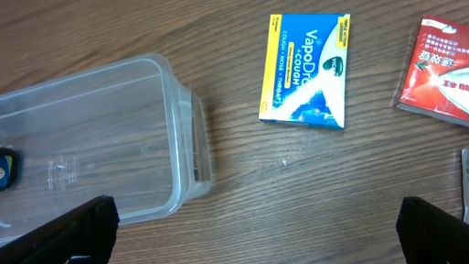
Input: How far ahead of the fingertips, along the approach axis, is the red packet at column 453, row 69? Give it in metres.
Output: 0.177
Input: Advance the TCP 0.4 m along its approach direction: would it remain short of the container at column 104, row 128?
Output: no
Input: Looking at the gripper, is the container at column 104, row 128 off to its left or its right?
Output: left
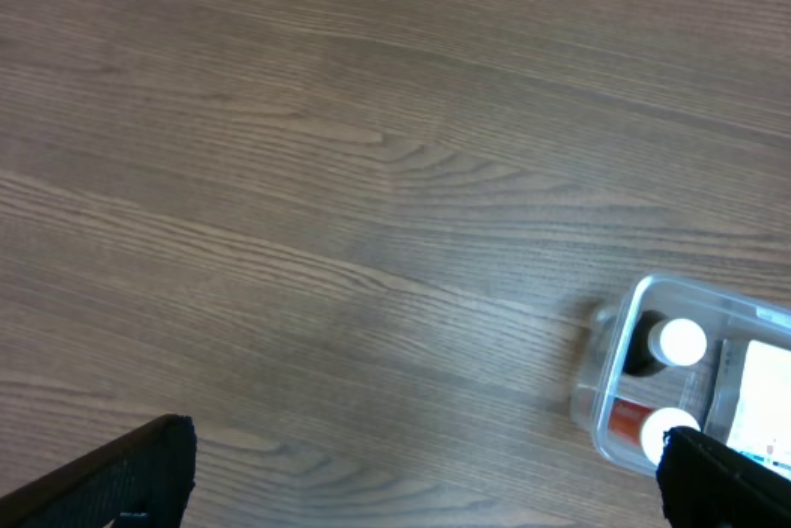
Input: How far ahead of the fingertips, along the approach axis, is the container at column 733, row 316? Give it in metres.
Output: 0.251
Input: Looking at the gripper, is the container at column 733, row 316 off to its left or its right?
Output: right
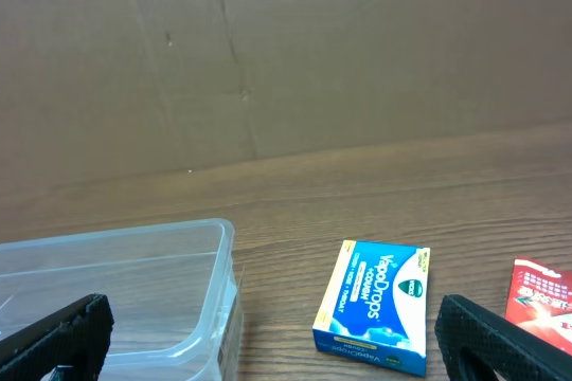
Input: How far ahead of the fingertips, along the approach axis, is the container at column 158, row 266? Give it in metres.
Output: 0.192
Input: Looking at the gripper, is the red packet at column 558, row 300 off to its left or its right?
Output: right
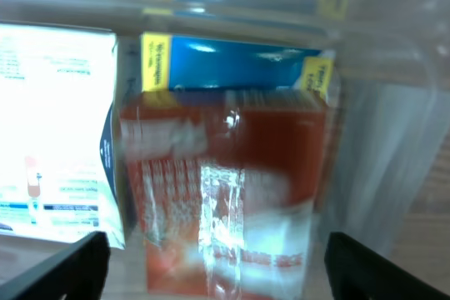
Input: How far ahead of the fingertips, along the approach axis, is the container at column 402, row 190? Give it in metres.
Output: 0.063
Input: Looking at the gripper, is the container at column 402, row 190 off to its left or its right?
Output: right
